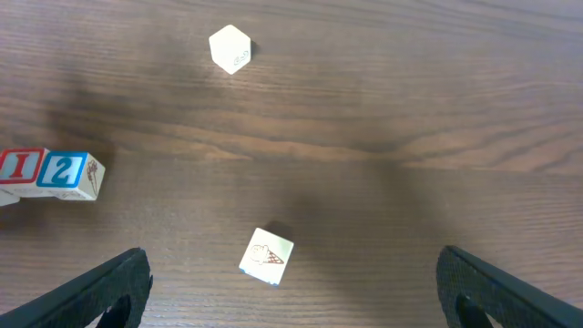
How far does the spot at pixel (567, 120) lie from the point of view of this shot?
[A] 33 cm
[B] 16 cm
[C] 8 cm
A
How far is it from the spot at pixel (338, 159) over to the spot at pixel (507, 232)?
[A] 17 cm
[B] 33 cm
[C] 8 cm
A
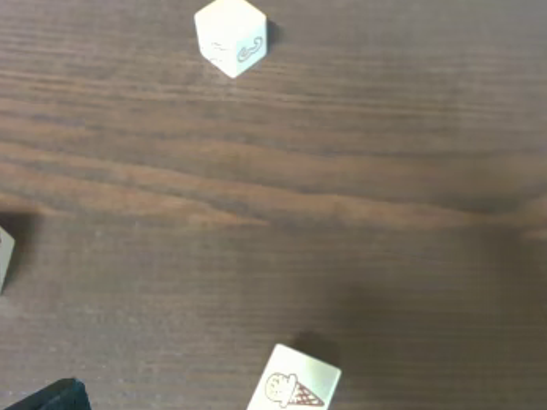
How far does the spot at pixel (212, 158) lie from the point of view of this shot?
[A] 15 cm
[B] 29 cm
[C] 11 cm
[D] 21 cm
B
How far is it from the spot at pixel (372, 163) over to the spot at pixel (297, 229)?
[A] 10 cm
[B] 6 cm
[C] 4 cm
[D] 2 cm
B
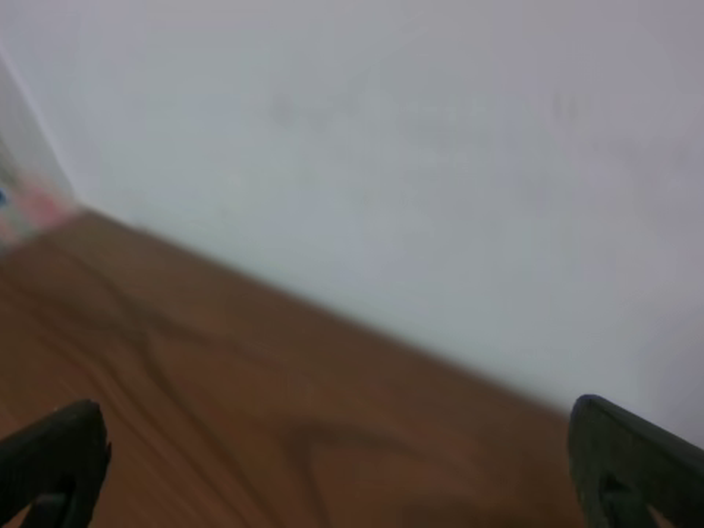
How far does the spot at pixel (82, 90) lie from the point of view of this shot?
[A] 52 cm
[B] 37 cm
A
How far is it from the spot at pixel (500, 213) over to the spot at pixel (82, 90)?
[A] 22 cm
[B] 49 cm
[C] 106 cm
B
